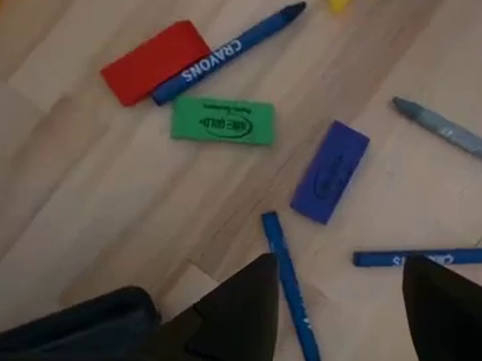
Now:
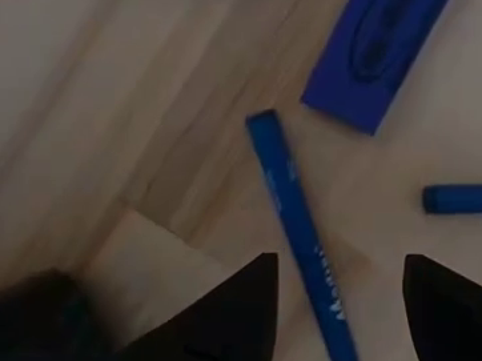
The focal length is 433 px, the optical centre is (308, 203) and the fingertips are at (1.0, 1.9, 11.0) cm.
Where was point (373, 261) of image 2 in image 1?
[328, 295]
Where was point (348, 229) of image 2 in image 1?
[313, 276]
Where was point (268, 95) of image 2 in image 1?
[271, 204]
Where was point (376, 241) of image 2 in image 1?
[328, 283]
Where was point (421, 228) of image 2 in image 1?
[352, 275]
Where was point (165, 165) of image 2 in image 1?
[213, 242]
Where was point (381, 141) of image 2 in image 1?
[330, 228]
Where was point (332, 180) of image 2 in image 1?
[304, 249]
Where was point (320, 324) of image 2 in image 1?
[297, 331]
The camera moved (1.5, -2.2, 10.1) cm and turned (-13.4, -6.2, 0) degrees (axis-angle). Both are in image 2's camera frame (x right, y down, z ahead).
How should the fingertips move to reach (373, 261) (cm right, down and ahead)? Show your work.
In image 1: (328, 295)
Lens distortion: small
With the camera's turn undone = (328, 295) rotated by (13.4, 6.2, 0) degrees = (375, 193)
Parallax in y = 193 - 261 = -68 px
Pixels from centre = 193 - 203 = -10 px
Depth = (focal length * move down - pixels from centre * move ahead) / parallax = (433 * (-2.2) - (-10) * 10.1) / (-68) = (-952.6 - (-101)) / (-68) = -851.6 / (-68) = 12.5 cm
Right of the camera = (x - centre x) * depth / focal length = (373 - 308) * 12.5 / 433 = 1.9 cm
Down from the camera = (y - centre y) * depth / focal length = (261 - 203) * 12.5 / 433 = 1.7 cm
From the fingertips = (right, down, depth) - fingertips = (1.9, 1.7, 12.5) - (1.0, 1.9, 11.0) = (0.9, -0.2, 1.5) cm
Between the fingers? no
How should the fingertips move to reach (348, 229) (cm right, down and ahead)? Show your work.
In image 1: (313, 276)
Lens distortion: small
With the camera's turn undone = (313, 276) rotated by (13.4, 6.2, 0) degrees = (360, 174)
Parallax in y = 174 - 229 = -55 px
Pixels from centre = 174 - 203 = -29 px
Depth = (focal length * move down - pixels from centre * move ahead) / parallax = (433 * (-2.2) - (-29) * 10.1) / (-55) = (-952.6 - (-292.9)) / (-55) = -659.7 / (-55) = 12.0 cm
Right of the camera = (x - centre x) * depth / focal length = (348 - 308) * 12.0 / 433 = 1.1 cm
Down from the camera = (y - centre y) * depth / focal length = (229 - 203) * 12.0 / 433 = 0.7 cm
From the fingertips = (right, down, depth) - fingertips = (1.1, 0.7, 12.0) - (1.0, 1.9, 11.0) = (0.1, -1.2, 1.0) cm
Between the fingers? maybe
